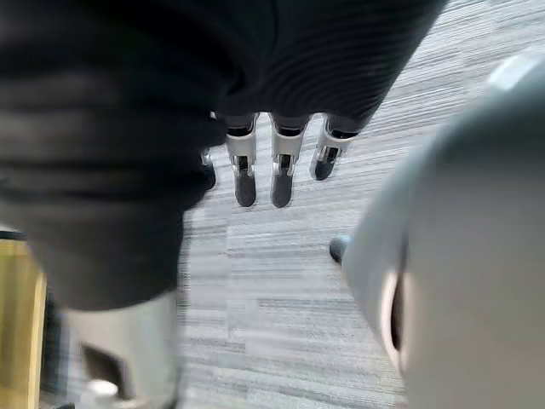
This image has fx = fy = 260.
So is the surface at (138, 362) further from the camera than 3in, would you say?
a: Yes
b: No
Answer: b
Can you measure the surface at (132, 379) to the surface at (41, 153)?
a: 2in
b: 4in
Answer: a
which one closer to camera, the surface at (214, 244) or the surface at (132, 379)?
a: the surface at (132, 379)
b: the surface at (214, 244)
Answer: a
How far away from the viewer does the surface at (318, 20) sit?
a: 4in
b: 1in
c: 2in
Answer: c
